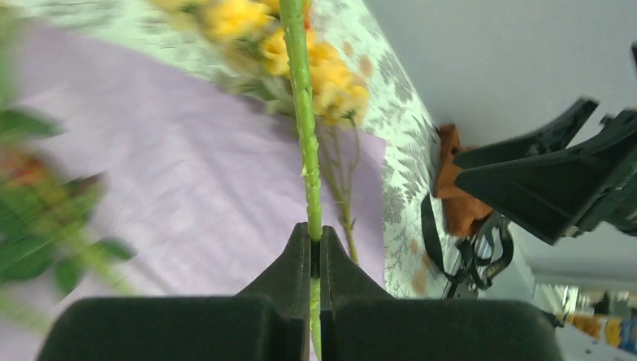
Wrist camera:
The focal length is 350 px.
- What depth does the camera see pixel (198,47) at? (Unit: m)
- about 0.343m
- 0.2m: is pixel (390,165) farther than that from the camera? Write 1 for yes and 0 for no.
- 1
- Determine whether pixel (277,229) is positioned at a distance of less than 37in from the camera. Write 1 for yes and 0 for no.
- 1
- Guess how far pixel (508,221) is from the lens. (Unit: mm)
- about 653mm
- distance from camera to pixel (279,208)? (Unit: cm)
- about 38.2cm
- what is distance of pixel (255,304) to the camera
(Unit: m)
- about 0.034m
